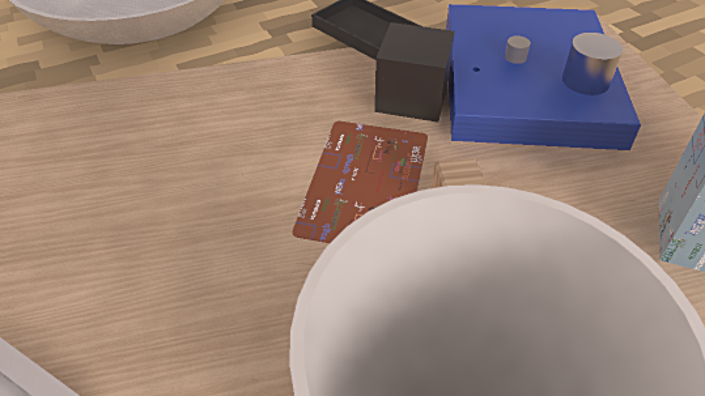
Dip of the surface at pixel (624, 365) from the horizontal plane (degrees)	82
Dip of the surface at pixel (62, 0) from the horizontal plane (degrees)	36
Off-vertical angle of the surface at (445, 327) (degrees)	8
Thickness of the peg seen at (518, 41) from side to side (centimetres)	1.3
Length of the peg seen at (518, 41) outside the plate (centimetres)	1.1
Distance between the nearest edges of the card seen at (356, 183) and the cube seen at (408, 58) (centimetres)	1.2
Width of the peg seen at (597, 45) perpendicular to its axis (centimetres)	2.6
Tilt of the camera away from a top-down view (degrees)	42
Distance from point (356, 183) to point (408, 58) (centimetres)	7.5
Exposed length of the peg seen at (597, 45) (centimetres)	2.4
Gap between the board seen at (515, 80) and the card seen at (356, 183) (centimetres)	1.3
